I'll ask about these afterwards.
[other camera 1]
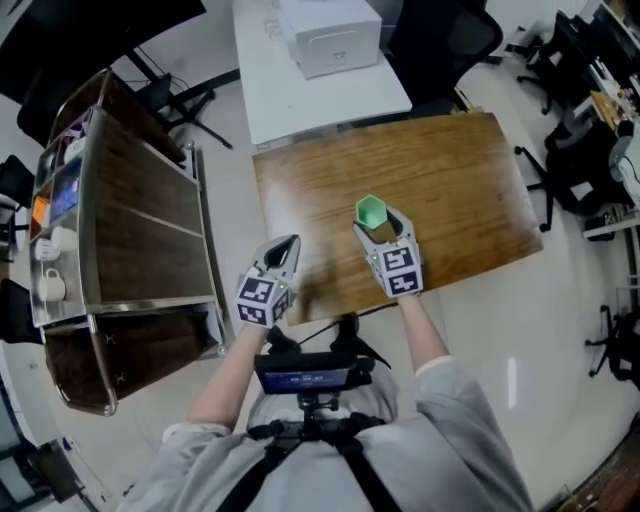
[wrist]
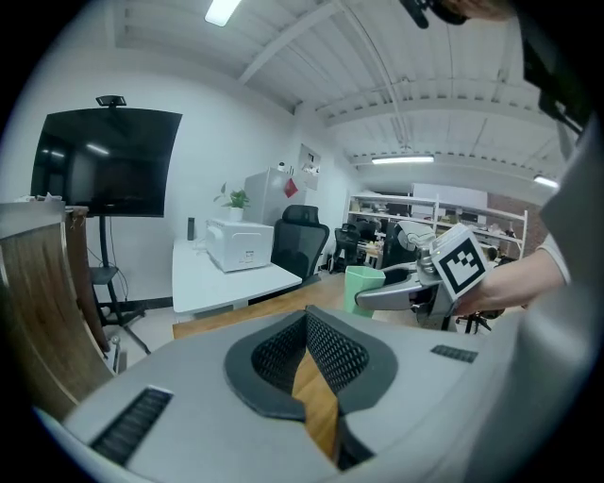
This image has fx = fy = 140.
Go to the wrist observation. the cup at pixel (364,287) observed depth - 20.0 cm
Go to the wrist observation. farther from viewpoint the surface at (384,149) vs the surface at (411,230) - the surface at (384,149)
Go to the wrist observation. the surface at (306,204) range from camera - 214.2 cm
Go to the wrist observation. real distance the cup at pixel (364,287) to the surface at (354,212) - 344.3 cm
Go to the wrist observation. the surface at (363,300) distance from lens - 18.5 cm
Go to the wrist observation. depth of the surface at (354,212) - 336.7 cm
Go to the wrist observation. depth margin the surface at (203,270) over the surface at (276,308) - 13.3 cm
